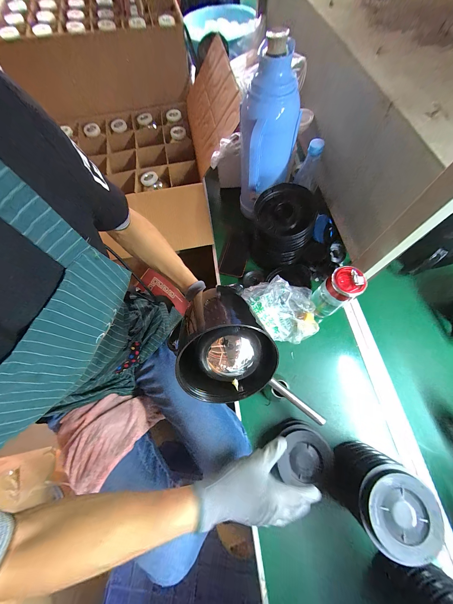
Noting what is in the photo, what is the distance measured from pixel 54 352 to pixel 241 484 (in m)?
0.302

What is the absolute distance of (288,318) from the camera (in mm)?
461

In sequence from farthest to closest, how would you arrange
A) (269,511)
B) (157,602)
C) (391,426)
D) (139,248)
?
(157,602)
(391,426)
(139,248)
(269,511)

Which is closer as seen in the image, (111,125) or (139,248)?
(139,248)

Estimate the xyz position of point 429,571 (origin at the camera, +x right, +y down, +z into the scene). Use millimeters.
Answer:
(334, 442, 333)

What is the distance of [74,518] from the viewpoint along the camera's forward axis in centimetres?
24.0

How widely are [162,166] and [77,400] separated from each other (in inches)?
29.25

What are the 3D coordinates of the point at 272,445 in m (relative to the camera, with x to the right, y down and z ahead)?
(0.074, 0.232, 0.328)

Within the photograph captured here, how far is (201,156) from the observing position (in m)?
0.714

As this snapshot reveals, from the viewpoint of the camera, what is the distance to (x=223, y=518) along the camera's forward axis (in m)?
0.276

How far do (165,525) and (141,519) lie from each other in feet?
0.100

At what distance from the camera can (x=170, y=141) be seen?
2.566 feet

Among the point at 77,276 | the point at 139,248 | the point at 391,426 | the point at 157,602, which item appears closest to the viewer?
the point at 77,276

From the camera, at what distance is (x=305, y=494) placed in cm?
30.9

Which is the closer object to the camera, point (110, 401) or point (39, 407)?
point (39, 407)

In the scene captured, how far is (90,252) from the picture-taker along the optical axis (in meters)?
0.230

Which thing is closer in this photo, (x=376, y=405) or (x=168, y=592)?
(x=376, y=405)

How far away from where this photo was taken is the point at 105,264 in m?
0.258

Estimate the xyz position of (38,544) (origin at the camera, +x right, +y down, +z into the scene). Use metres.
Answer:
(-0.202, 0.261, 0.218)

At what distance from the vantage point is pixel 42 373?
0.759 ft

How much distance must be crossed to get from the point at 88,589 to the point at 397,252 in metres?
1.796

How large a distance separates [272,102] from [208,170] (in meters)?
0.348

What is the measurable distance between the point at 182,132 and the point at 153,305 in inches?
26.62
